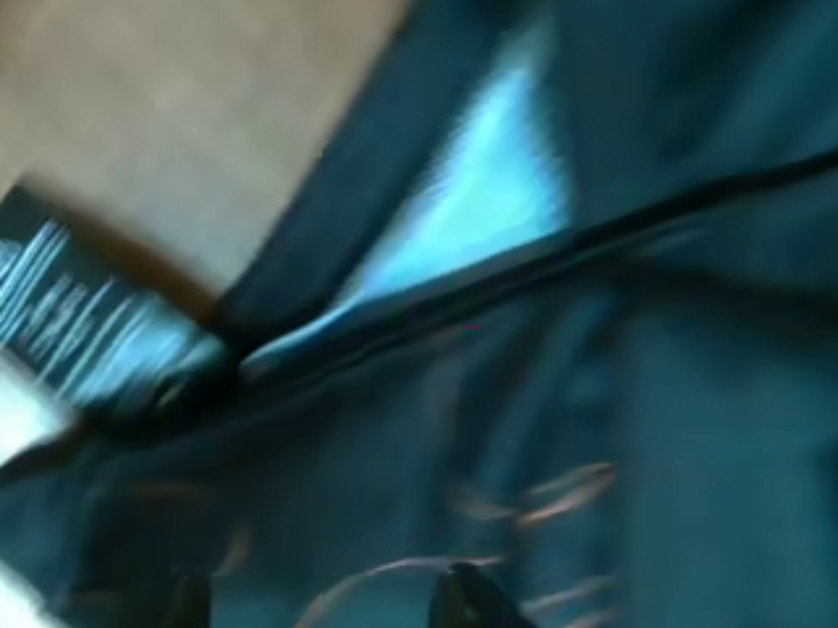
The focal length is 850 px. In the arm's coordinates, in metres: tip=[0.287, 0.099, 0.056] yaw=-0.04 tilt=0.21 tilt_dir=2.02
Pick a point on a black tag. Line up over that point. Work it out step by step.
Black tag: pixel (61, 307)
Going straight down, the gripper lands at: (351, 408)
Error right in the picture ≈ -0.053 m
Error up in the picture ≈ 0.015 m
Picture right, in the arm's axes = (cos(yaw), sin(yaw)) = (cos(-0.04), sin(-0.04)) = (0.999, -0.040)
Picture up, in the arm's axes = (-sin(yaw), cos(yaw)) = (0.040, 0.999)
Move = error right · picture right + error up · picture up = -0.053 · (0.999, -0.040) + 0.015 · (0.040, 0.999) = (-0.052, 0.017) m
Target = tip + move = (0.287, 0.099) + (-0.052, 0.017) = (0.235, 0.116) m
Distance to move = √((-0.052)² + 0.017²) = 0.055 m
Lined up to begin with (within 0.02 m)? 0.055 ≥ 0.02, so no
